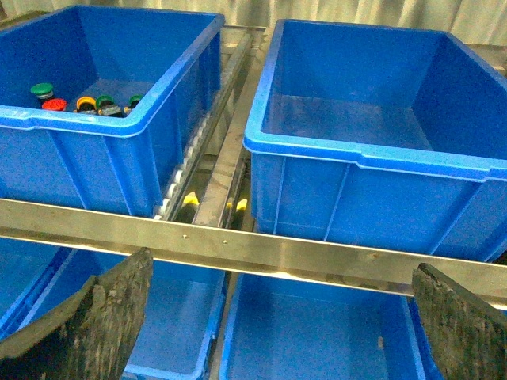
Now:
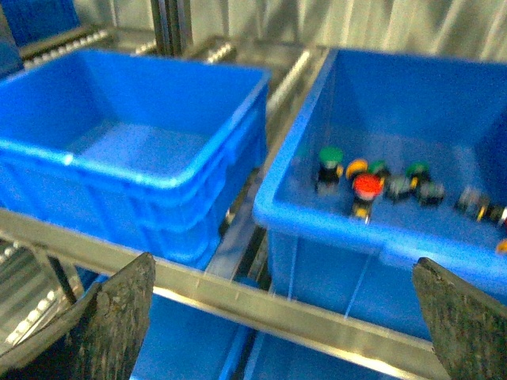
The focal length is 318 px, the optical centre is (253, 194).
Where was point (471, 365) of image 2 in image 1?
on the gripper
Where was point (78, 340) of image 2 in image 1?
on the gripper
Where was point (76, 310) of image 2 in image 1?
on the gripper
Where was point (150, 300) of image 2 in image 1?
on the gripper
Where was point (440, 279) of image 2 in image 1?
on the gripper
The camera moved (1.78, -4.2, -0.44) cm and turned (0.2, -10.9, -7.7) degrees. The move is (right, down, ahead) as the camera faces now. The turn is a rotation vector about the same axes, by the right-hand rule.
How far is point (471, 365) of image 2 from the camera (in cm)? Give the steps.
Match in image 1: it moves with the camera, so can't triangulate
Depth ~ 7.7 cm
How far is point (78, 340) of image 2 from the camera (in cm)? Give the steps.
Match in image 1: it moves with the camera, so can't triangulate
Depth ~ 6.3 cm
